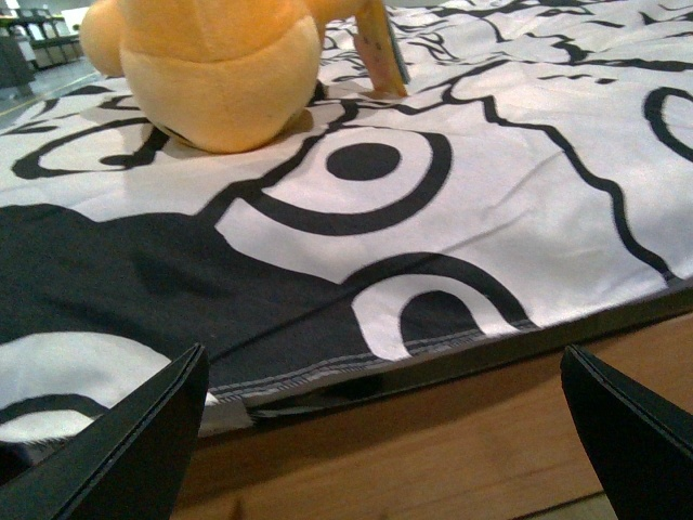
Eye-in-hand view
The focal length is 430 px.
[request] If this image is rotated 90 degrees clockwise, would the orange-yellow plush toy located at 220,73 end up above or below the gripper?
[reply] above
[request] With col = int(2 * x / width), which index would the orange-yellow plush toy located at 220,73 get, column 1 or column 0?
[reply] column 0
